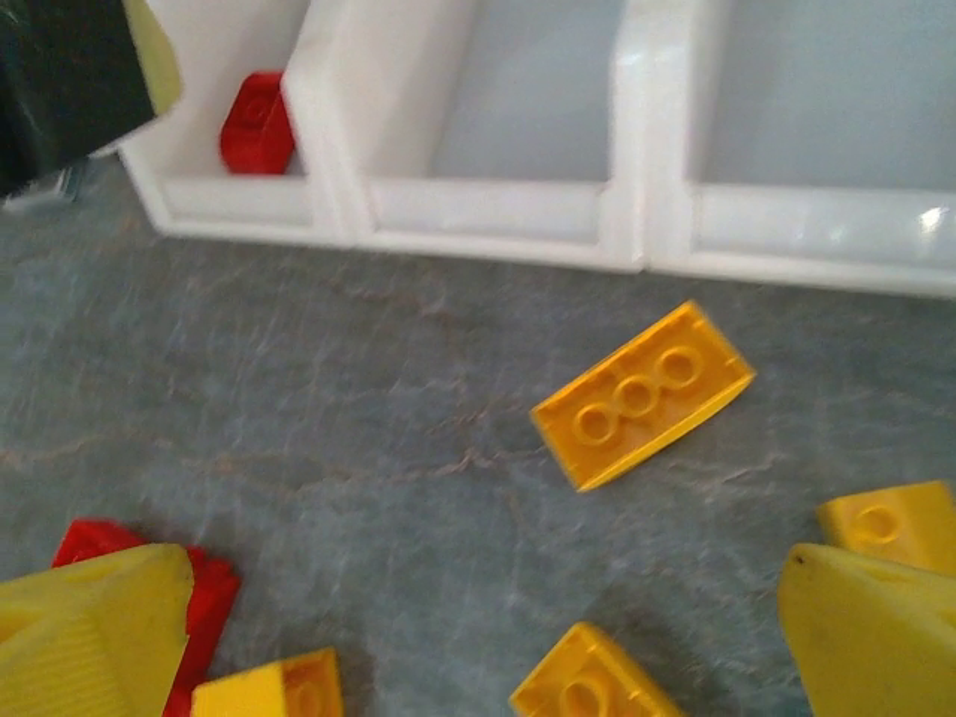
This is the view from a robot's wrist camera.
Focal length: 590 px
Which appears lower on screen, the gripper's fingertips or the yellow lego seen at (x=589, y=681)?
The yellow lego seen at (x=589, y=681) is lower in the photo.
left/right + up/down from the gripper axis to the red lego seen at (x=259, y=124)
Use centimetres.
To line the gripper up with the red lego seen at (x=259, y=124) in its own frame, it should move 11.5 centimetres to the left and 4.8 centimetres up.
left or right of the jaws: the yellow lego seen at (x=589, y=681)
To grasp the yellow lego seen at (x=589, y=681), the jaws have to slide right.
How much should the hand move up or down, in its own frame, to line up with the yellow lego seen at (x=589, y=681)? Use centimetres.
For the arm to point straight at the yellow lego seen at (x=589, y=681), its up/down shift in gripper coordinates is 8.8 centimetres down.
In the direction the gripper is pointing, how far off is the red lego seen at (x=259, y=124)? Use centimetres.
The gripper's remaining advance to be level with the red lego seen at (x=259, y=124) is 24.7 centimetres.
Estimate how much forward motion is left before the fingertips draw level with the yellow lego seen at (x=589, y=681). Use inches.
The approach-axis offset between the TCP and the yellow lego seen at (x=589, y=681) is 1.6 inches.
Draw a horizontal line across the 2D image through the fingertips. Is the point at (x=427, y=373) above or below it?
In the 2D image, the point at (x=427, y=373) is above the fingertips.
